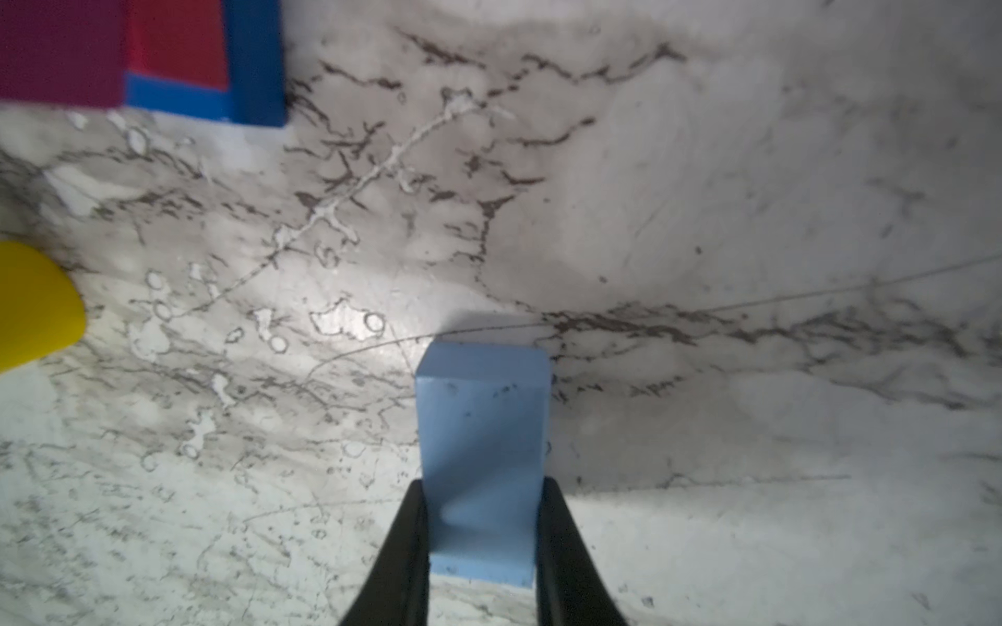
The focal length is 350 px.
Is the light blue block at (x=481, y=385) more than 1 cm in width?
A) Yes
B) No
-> A
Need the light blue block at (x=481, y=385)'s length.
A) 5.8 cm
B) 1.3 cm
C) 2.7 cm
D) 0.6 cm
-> A
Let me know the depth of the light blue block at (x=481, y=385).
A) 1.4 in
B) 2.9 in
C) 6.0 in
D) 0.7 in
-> B
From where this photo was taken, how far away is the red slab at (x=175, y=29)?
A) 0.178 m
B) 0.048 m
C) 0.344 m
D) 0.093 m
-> B
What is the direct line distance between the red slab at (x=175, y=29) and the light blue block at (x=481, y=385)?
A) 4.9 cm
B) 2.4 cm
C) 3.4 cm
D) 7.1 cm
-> D
